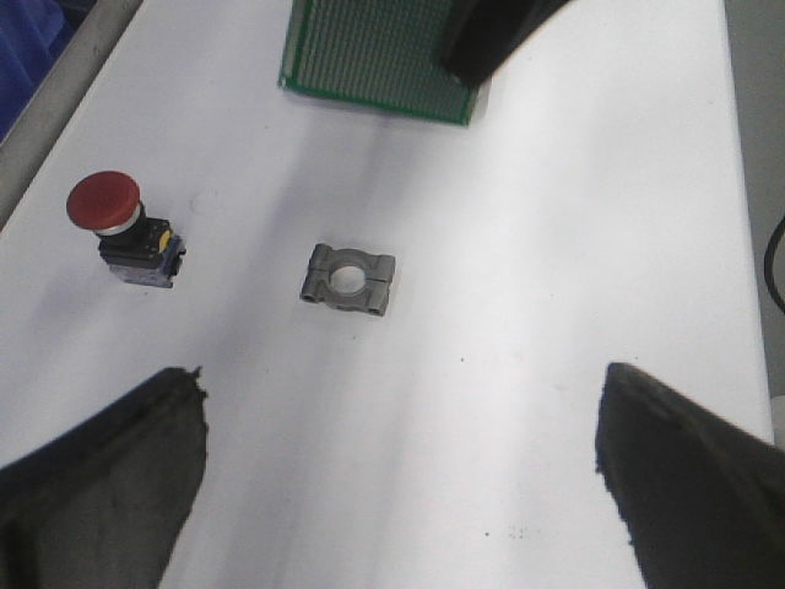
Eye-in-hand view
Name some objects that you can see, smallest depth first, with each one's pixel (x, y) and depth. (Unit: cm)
1. red push button switch: [102, 201]; 32.4 cm
2. gray metal clamp: [373, 298]; 35.9 cm

